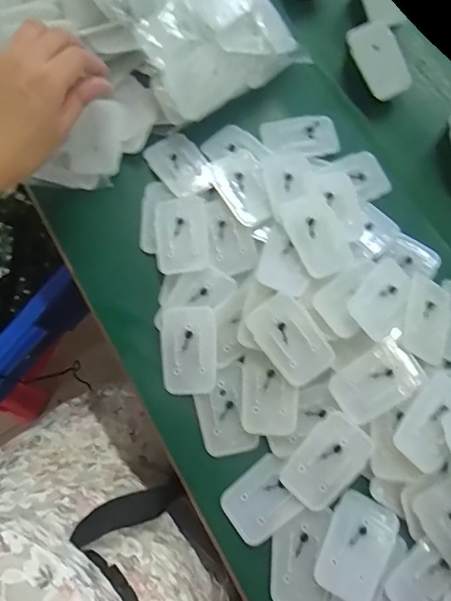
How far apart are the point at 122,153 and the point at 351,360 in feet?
0.88

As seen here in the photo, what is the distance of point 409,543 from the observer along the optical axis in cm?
34.2

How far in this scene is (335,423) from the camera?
1.150ft

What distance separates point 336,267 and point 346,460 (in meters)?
0.15

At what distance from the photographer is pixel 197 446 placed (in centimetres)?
36.7

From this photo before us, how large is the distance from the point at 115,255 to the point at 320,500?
261 mm

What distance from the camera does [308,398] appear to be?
366mm

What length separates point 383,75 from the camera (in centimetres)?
43.1

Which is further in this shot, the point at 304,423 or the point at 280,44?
the point at 280,44

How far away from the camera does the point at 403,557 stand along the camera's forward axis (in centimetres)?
33.8

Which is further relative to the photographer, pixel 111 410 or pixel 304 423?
pixel 111 410

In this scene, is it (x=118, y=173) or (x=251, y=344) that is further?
(x=118, y=173)

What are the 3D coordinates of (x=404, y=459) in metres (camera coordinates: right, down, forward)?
(0.134, 0.119, 0.348)

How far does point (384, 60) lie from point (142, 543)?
1.531ft

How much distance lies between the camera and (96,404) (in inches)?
20.58

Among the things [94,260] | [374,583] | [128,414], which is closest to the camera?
[374,583]

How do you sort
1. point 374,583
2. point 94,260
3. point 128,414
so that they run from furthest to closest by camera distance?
1. point 128,414
2. point 94,260
3. point 374,583

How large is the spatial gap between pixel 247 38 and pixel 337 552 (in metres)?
0.42

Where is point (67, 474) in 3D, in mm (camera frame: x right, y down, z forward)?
(-151, 166, 444)

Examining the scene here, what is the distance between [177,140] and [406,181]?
0.752ft

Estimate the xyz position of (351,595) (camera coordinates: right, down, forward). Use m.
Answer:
(0.089, 0.209, 0.328)

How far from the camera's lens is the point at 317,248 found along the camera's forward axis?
38.1cm

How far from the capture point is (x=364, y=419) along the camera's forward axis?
354 millimetres
